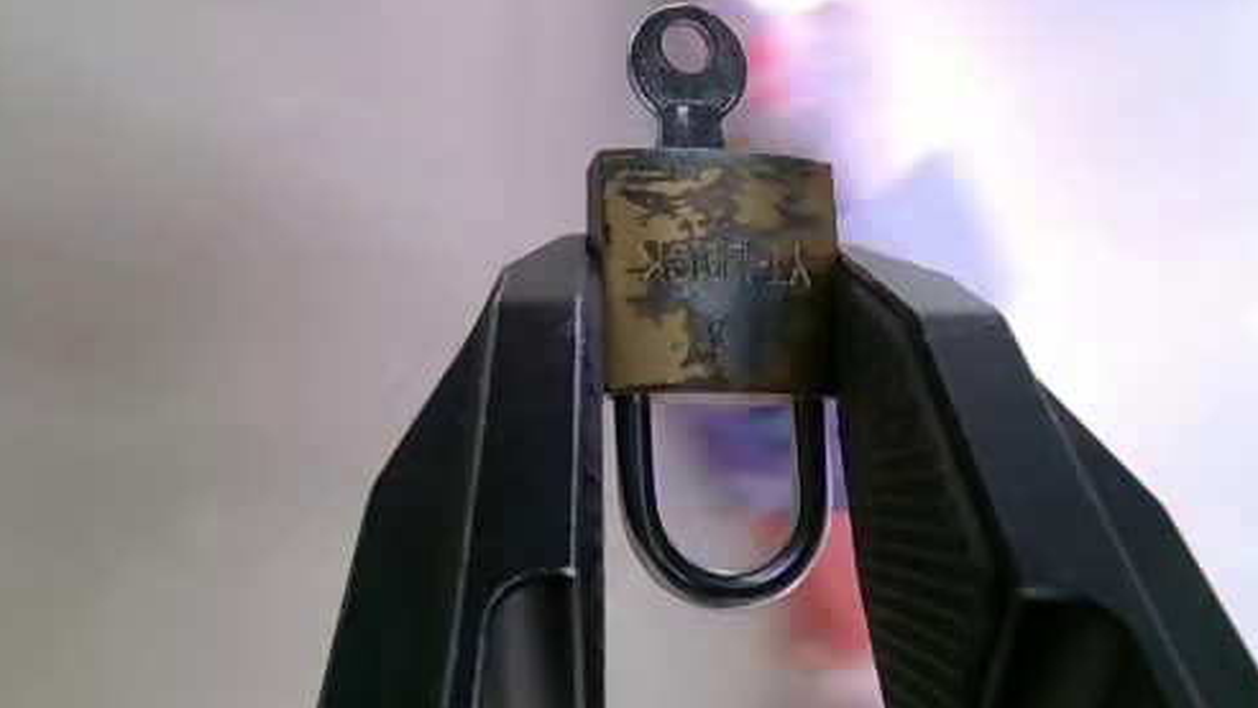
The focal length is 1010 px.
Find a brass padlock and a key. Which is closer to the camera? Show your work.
Brass padlock: at (719, 277), depth ~ 9.5 cm
Key: at (686, 80), depth ~ 11.6 cm
Compare the depths: 9.5 < 11.6
Closer to the camera: brass padlock
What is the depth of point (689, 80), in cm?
11.6
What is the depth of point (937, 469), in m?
0.065
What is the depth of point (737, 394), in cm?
9.3
